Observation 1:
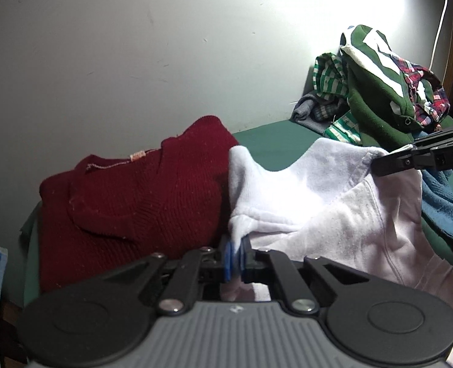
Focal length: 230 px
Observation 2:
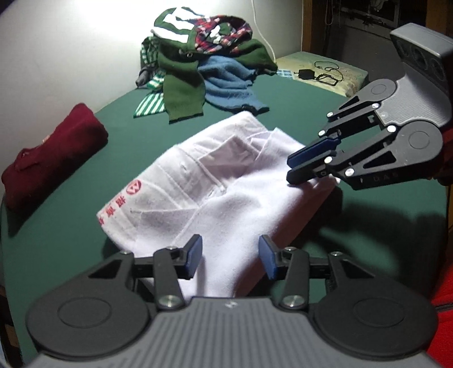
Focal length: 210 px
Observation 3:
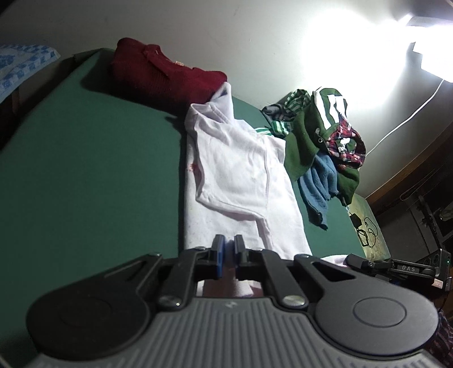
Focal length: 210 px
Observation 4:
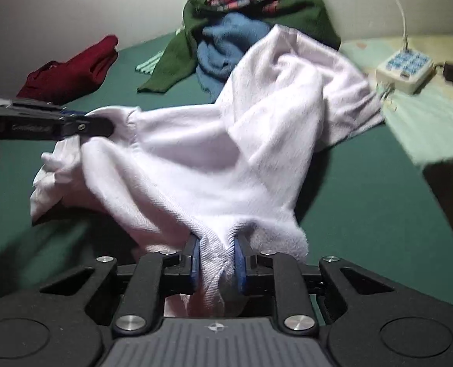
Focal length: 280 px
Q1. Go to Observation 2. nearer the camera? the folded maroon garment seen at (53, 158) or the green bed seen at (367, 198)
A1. the green bed

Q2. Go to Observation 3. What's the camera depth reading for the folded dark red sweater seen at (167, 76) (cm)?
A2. 33.4 centimeters

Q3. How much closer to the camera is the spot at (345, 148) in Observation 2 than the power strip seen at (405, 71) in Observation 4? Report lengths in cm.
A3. 19.4 centimeters

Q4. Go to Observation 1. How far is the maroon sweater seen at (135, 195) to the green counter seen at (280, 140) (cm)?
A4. 27.1 centimeters

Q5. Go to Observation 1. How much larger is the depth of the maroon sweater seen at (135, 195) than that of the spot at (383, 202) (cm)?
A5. 4.3 centimeters

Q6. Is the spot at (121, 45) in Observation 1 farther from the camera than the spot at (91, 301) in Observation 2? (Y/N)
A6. Y

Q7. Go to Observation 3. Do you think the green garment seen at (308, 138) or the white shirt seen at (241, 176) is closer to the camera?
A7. the white shirt

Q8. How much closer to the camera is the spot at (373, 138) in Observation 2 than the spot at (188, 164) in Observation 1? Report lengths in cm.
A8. 12.2 centimeters

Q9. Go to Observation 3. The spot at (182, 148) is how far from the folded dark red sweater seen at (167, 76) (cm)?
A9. 14.2 centimeters

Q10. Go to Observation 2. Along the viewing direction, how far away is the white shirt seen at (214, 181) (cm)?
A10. 22.2 centimeters

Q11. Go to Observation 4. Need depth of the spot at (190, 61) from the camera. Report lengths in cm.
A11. 46.6 centimeters

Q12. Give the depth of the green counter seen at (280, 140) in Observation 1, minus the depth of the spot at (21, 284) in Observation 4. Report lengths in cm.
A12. 14.5 centimeters

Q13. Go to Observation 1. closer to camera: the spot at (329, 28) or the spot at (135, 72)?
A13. the spot at (135, 72)

